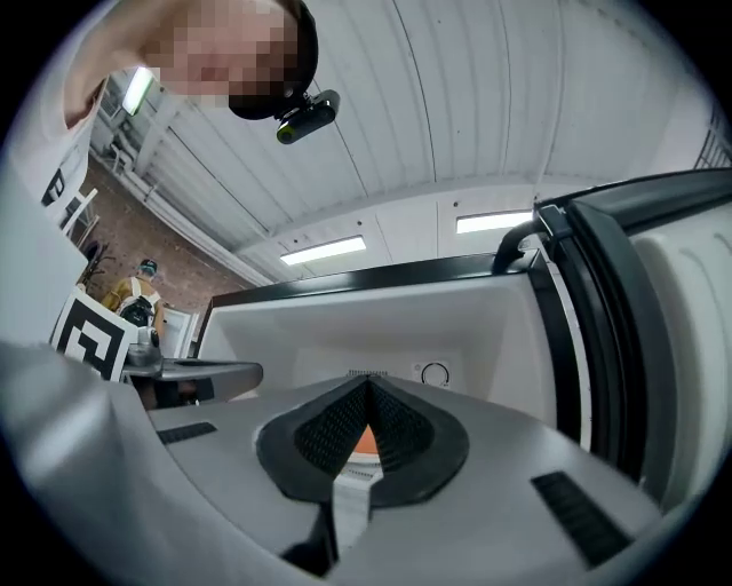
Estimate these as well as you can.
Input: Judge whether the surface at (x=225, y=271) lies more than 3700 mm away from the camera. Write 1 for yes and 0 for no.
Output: 0
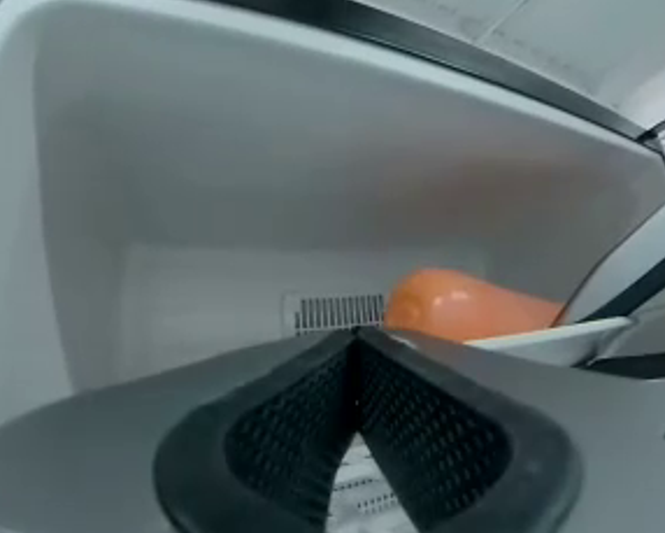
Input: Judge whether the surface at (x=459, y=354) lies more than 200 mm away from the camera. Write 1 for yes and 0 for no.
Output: 0
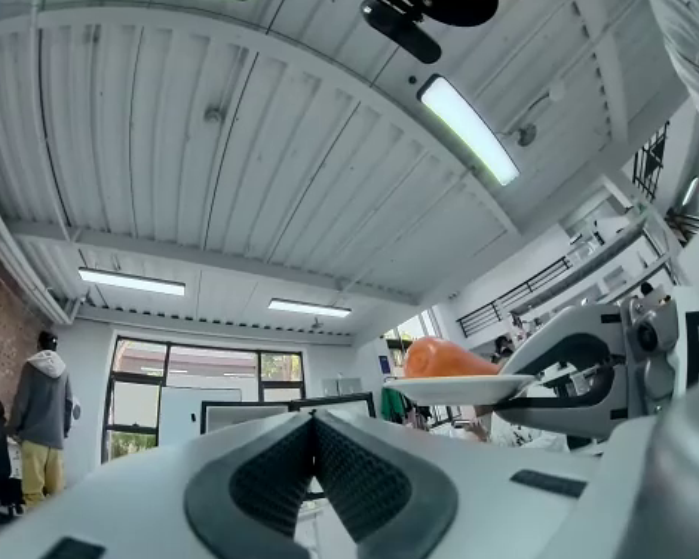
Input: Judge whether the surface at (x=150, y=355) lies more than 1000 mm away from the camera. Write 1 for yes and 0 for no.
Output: 1
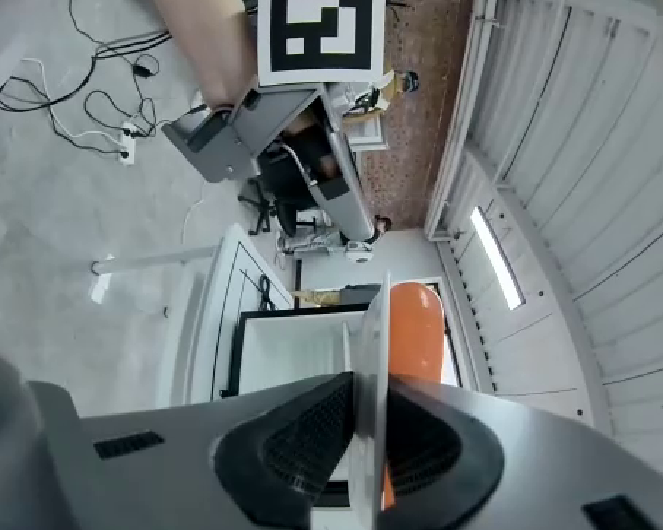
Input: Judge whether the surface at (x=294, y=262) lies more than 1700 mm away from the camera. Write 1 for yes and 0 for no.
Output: 1
